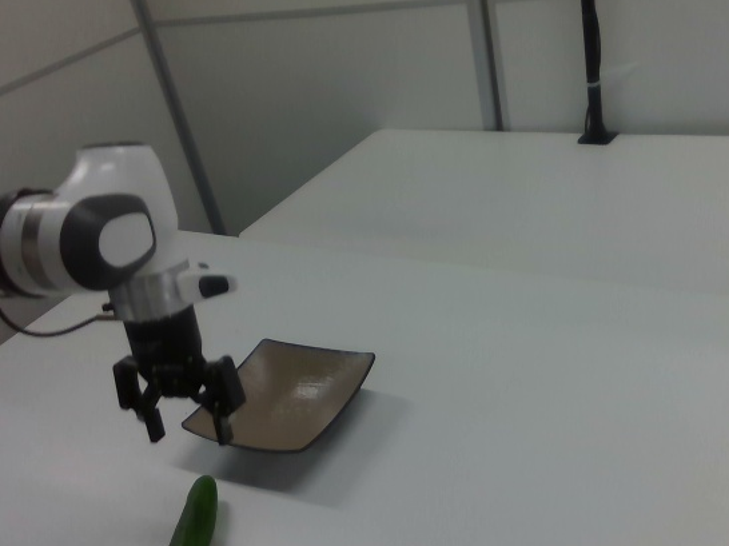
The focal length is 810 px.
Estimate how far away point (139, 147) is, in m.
0.818
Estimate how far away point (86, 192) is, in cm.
75.9
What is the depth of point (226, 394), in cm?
89.6
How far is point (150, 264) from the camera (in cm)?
83.4
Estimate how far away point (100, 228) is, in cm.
74.0
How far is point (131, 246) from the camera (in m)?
0.774
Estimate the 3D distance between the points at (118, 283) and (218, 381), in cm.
16.8
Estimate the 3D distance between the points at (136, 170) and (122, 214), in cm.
6.6
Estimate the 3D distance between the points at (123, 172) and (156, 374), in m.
0.238
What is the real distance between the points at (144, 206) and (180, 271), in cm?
8.6
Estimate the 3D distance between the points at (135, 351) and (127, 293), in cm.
7.6
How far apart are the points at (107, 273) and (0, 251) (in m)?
0.099
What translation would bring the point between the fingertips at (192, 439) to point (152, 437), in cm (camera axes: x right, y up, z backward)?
-4.8, 0.3, -0.1
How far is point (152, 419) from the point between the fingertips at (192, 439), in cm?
5.3
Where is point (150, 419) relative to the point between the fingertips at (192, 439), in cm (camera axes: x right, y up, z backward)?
-4.9, 2.4, 0.5
